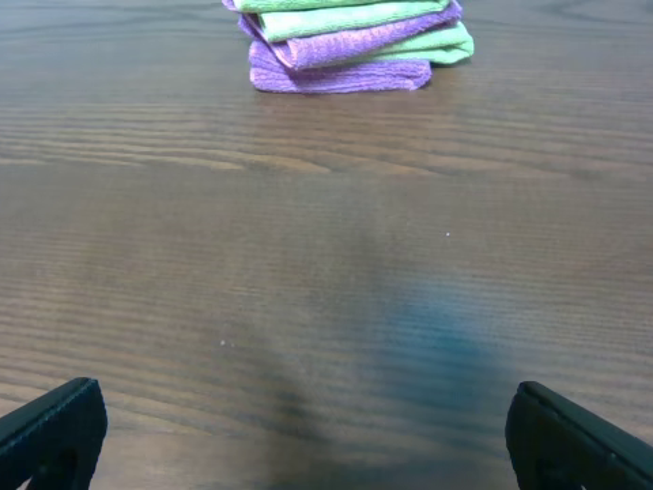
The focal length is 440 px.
**Align with the cloth located at (381, 75): left or right?**
Right.

**Camera-to-cloth located at (381, 75) range?**
0.360 m.

**image from the wrist: is it up or down to get on the cloth located at (381, 75)**
Up.

